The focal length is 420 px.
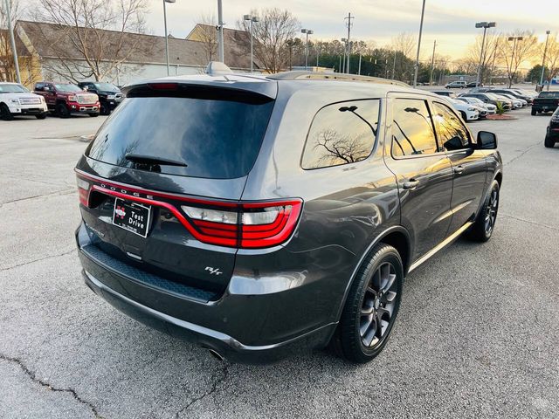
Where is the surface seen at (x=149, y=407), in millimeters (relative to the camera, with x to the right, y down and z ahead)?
(-732, 1117, 2361)

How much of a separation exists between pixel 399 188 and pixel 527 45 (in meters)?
83.9

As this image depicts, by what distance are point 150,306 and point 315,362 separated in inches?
46.2

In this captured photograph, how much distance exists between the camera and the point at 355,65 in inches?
3031

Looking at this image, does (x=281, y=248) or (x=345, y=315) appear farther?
(x=345, y=315)

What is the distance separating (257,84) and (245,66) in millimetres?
59981

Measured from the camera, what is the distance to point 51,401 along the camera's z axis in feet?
7.86

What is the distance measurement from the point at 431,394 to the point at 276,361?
1037 millimetres

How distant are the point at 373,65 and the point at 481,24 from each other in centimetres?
3959

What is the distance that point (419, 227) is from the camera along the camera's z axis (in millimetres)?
3145

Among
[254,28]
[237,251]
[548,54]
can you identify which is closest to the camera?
[237,251]

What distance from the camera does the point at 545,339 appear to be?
308 cm

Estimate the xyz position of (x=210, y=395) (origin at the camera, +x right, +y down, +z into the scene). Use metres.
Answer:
(-0.41, 1.10, 2.46)

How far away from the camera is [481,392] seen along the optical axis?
2.52 meters

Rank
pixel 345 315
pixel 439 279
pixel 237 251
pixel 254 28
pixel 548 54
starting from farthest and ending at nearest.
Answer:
1. pixel 548 54
2. pixel 254 28
3. pixel 439 279
4. pixel 345 315
5. pixel 237 251

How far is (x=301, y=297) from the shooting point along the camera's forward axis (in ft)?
6.91

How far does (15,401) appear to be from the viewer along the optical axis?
238 cm

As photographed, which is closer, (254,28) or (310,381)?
(310,381)

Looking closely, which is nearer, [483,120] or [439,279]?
[439,279]

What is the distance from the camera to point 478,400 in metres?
2.46

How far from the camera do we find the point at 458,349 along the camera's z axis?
2.94m

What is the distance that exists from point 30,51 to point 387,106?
43069mm

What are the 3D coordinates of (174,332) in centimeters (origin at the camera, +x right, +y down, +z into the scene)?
(-56, 65, 221)
